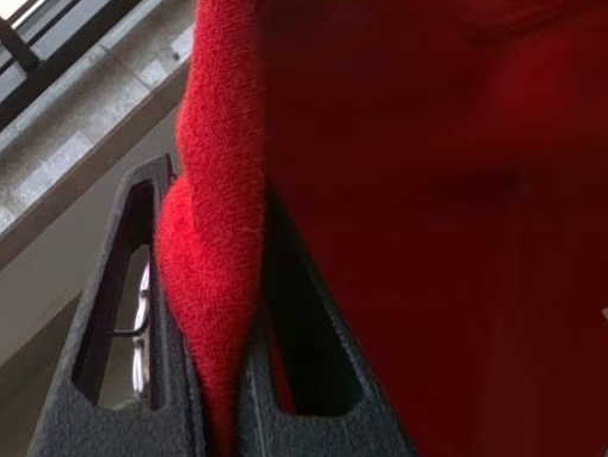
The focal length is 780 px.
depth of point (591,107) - 163mm
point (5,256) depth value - 773mm
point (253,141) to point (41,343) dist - 909mm
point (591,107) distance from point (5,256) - 713mm
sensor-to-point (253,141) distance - 94mm
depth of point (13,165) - 802mm
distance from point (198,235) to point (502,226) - 80mm
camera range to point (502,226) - 156mm
